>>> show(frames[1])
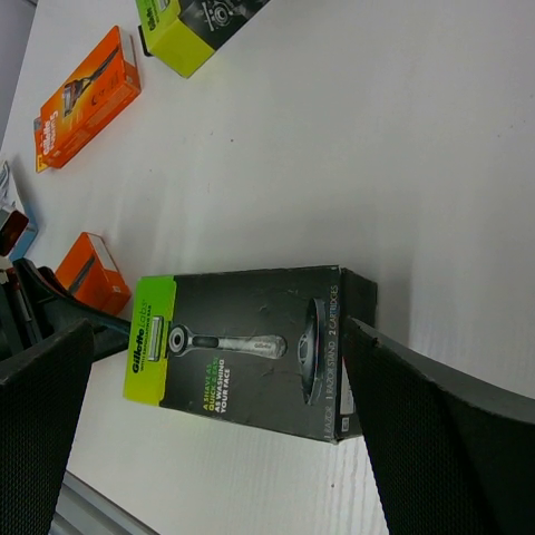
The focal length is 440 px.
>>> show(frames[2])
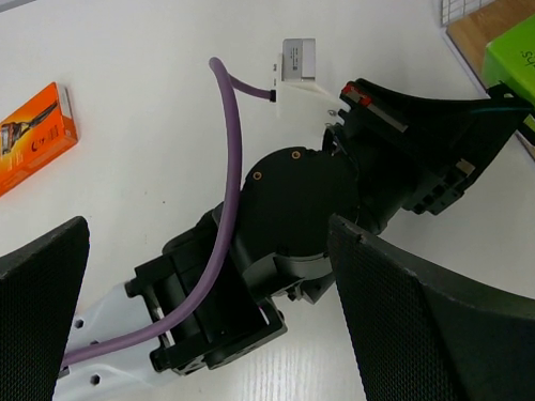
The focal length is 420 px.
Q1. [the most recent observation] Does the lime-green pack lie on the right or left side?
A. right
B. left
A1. A

